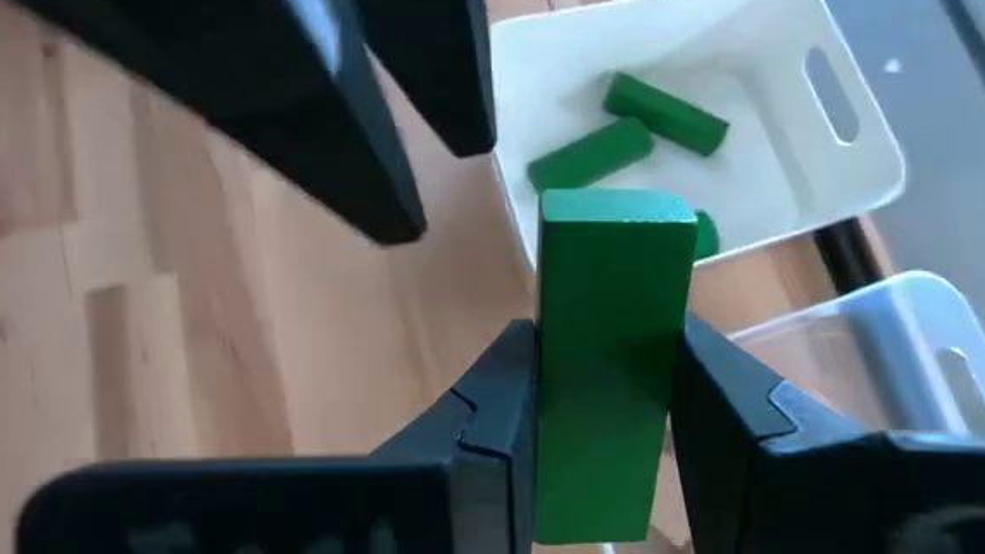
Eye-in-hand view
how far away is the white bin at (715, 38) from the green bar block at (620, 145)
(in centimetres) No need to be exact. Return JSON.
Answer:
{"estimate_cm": 10}
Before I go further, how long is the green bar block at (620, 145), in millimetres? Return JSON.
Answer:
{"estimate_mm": 77}
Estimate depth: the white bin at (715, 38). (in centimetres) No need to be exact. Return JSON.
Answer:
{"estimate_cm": 35}
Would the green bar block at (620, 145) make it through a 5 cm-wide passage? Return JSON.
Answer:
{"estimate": true}
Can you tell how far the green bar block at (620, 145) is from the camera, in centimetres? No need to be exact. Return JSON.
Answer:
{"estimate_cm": 33}
